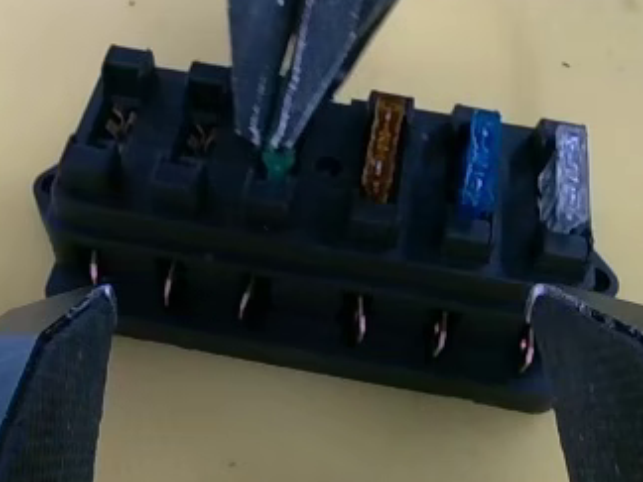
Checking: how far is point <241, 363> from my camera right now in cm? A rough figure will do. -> 15 centimeters
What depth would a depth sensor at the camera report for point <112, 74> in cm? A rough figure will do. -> 14 centimeters
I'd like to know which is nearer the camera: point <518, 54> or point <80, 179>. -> Point <80, 179>
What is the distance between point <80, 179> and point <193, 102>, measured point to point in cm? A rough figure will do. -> 3 centimeters
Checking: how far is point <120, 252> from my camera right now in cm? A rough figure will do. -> 13 centimeters
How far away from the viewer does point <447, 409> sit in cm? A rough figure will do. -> 15 centimeters
